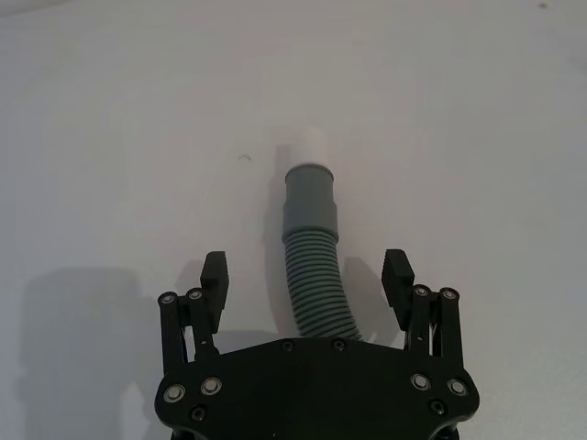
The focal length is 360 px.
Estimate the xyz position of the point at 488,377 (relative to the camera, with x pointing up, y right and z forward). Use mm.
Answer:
(-67, 85, 155)

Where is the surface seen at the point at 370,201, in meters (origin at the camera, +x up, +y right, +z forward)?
(0.011, 0.041, 0.192)

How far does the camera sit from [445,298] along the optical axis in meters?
0.141

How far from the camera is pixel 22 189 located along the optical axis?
214 millimetres

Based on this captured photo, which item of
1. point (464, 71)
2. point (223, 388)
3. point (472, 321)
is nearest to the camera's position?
point (223, 388)

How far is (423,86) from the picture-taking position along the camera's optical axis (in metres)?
0.226

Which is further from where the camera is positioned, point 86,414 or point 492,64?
point 492,64

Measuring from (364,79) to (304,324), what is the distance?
0.163 metres

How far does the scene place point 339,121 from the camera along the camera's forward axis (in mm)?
218

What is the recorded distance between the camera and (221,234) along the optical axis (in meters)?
0.204

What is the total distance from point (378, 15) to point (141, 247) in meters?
0.223

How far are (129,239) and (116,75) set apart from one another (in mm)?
132

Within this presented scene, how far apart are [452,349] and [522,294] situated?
0.073 meters

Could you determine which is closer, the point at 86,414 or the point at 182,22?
the point at 86,414

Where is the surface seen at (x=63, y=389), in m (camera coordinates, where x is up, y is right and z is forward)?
(-0.079, -0.108, 0.169)

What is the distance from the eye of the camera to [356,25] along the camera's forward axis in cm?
25.1

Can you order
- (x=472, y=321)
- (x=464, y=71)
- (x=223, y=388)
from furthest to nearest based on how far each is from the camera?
1. (x=464, y=71)
2. (x=472, y=321)
3. (x=223, y=388)

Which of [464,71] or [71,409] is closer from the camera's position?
[71,409]

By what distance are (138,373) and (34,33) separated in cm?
28.2

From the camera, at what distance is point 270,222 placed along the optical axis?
0.207 meters

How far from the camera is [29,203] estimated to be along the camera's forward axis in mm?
209

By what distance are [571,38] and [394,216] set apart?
19.6 cm

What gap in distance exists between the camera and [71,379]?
0.170 metres
